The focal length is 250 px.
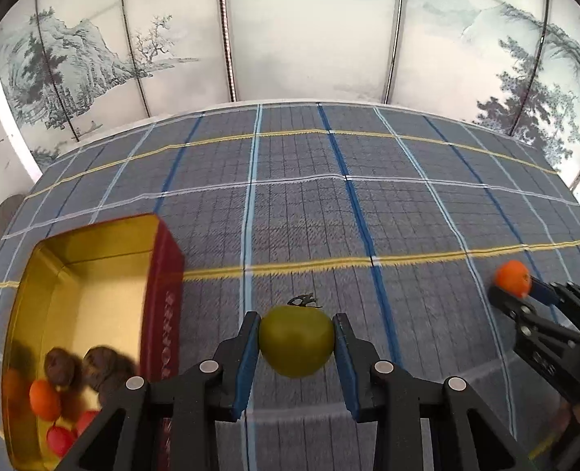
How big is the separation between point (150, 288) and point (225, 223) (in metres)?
0.10

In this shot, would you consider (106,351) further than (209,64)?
No

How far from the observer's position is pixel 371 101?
0.71 m

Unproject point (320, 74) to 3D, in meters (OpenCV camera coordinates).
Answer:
(0.091, -0.495, 0.647)

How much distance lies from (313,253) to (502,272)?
174 mm

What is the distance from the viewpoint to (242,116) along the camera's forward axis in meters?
0.38

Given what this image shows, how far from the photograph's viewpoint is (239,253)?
0.20 metres

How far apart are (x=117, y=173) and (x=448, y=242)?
1.407 feet

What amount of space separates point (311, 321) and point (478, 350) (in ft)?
0.51

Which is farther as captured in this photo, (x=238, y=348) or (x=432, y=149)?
(x=432, y=149)

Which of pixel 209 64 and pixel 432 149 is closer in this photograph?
pixel 432 149

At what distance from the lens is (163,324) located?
13.8 centimetres

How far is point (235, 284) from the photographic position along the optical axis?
7.32 inches

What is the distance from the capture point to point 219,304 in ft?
0.58

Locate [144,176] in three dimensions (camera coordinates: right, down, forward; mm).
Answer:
(-190, -80, 284)

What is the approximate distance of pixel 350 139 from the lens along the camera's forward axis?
0.32 metres

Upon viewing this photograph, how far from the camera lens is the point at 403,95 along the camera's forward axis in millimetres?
663
